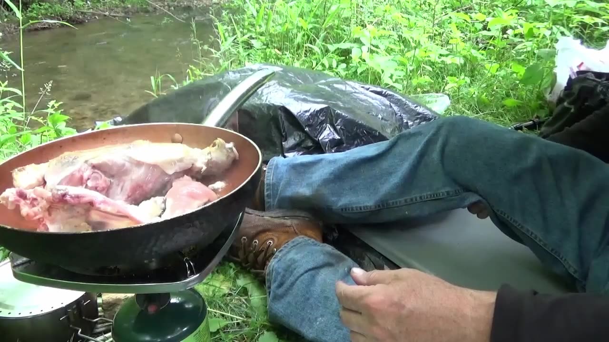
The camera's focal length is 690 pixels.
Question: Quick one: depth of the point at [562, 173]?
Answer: 92.2cm

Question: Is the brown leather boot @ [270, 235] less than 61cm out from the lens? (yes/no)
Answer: No

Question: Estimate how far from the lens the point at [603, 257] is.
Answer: 84.8cm

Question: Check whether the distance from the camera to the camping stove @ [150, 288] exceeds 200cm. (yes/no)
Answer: No

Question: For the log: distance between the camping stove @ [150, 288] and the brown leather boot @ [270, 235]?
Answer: 33.2cm

